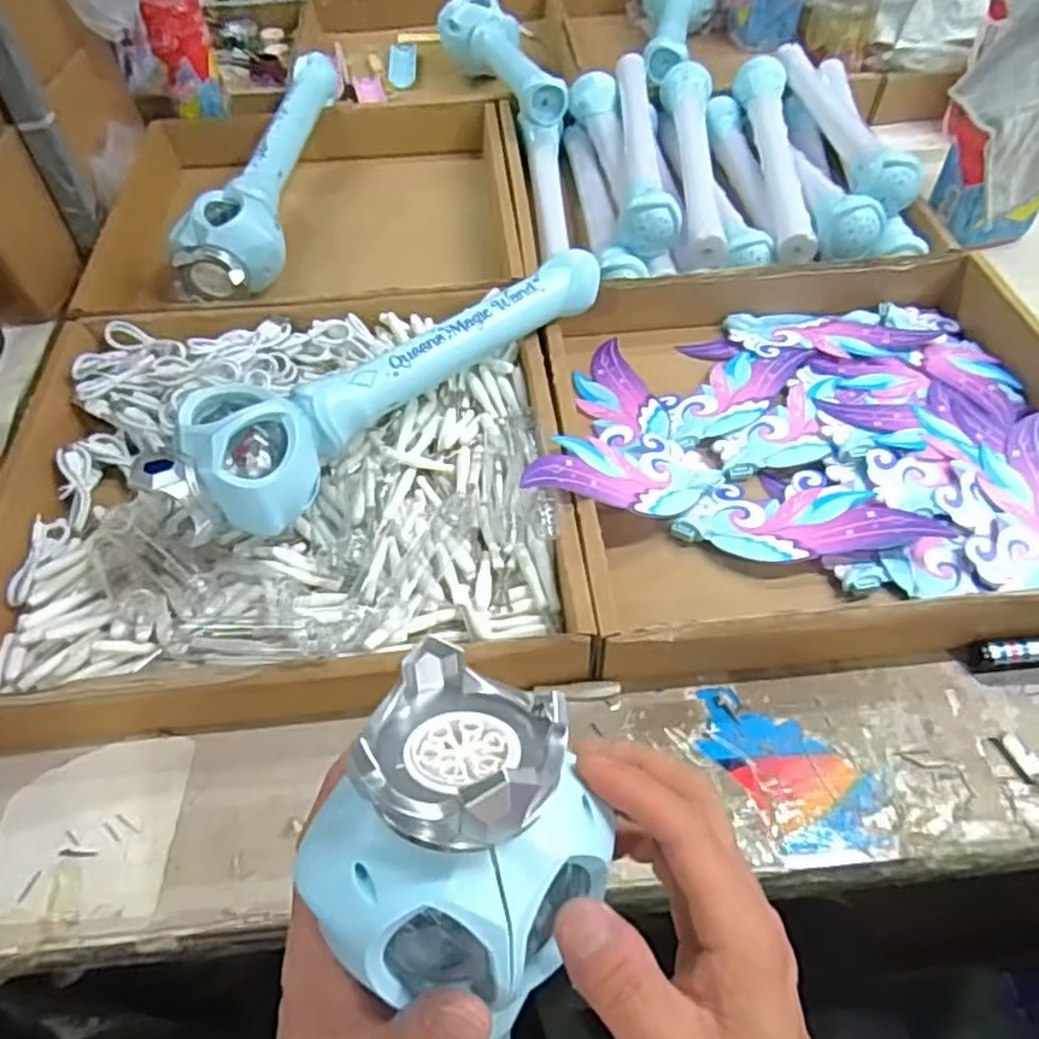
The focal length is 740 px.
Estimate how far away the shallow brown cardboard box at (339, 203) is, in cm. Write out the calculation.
Opposite edges: (84, 268), (532, 234)
Physical size ≈ 45.7 cm
Apparent size = √((532 - 84)² + (268 - 234)²) = 449 px
Distance = focal length × physical size / apparent size = 740 × 45.7 / 449 = 75.3 cm
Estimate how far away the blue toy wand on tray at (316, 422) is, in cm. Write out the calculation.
Opposite edges: (177, 459), (596, 300)
Physical size ≈ 32.1 cm
Apparent size = √((596 - 177)² + (459 - 300)²) = 448 px
Distance = focal length × physical size / apparent size = 740 × 32.1 / 448 = 53.0 cm
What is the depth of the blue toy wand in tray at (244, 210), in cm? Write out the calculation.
Opposite edges: (340, 77), (184, 291)
Physical size ≈ 26.6 cm
Apparent size = √((340 - 184)² + (291 - 77)²) = 265 px
Distance = focal length × physical size / apparent size = 740 × 26.6 / 265 = 74.3 cm
